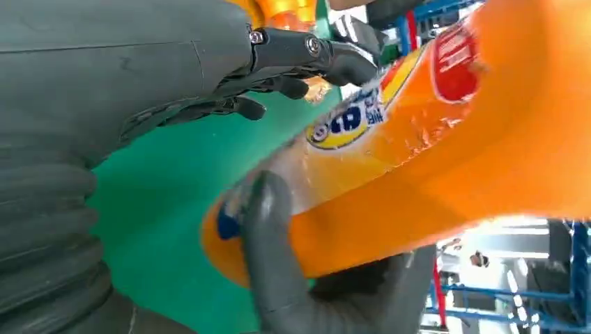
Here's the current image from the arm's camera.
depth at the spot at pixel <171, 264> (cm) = 30
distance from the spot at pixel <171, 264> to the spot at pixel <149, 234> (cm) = 4
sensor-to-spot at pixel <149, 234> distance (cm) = 28
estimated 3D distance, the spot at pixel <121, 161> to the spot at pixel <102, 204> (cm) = 4
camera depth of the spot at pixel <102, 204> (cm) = 24
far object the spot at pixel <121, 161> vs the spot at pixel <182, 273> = spot at pixel <182, 273>
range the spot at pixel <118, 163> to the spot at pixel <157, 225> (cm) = 7
